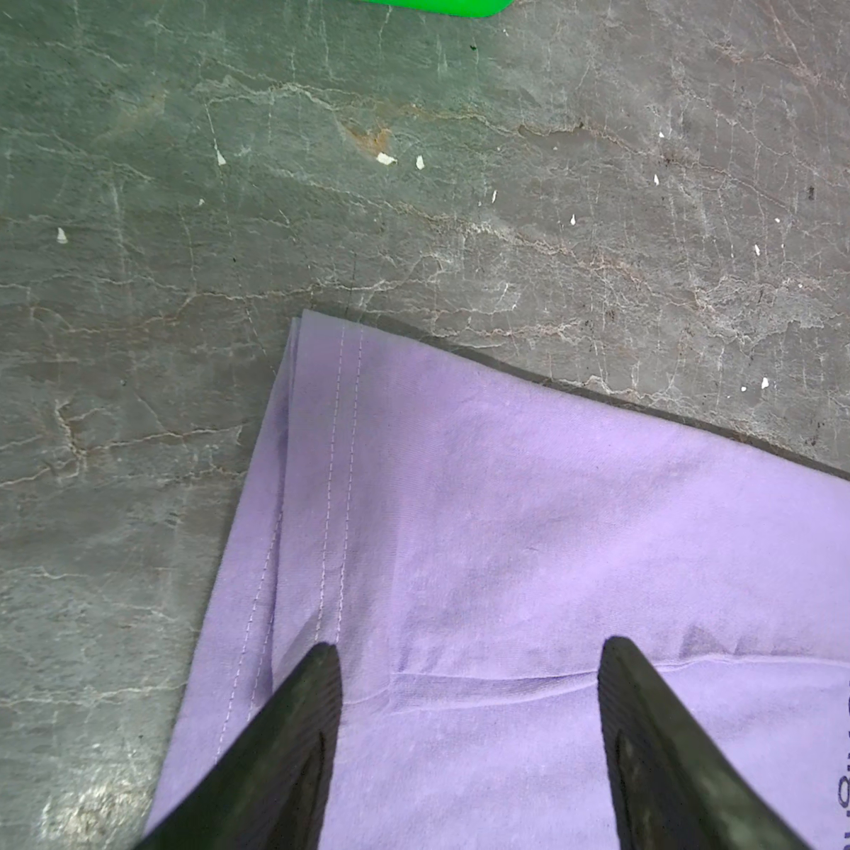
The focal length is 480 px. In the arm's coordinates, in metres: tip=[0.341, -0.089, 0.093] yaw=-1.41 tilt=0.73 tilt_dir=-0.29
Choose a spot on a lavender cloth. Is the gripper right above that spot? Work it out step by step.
Lavender cloth: pixel (474, 520)
Spot straight below the gripper: (386, 603)
Offset right in the picture ≈ 0.034 m
Offset up in the picture ≈ 0.026 m
Picture right, in the arm's axes = (cos(yaw), sin(yaw)) = (cos(-1.41), sin(-1.41)) = (0.160, -0.987)
Picture up, in the arm's axes = (-sin(yaw), cos(yaw)) = (0.987, 0.160)
Move = offset right × picture right + offset up × picture up = 0.034 × (0.160, -0.987) + 0.026 × (0.987, 0.160) = (0.031, -0.029) m
New position = tip + move = (0.341, -0.089) + (0.031, -0.029) = (0.372, -0.118) m
Length of the move = √(0.031² + (-0.029)²) = 0.042 m
Lined up (within 0.02 m)? 0.042 ≥ 0.02, so no
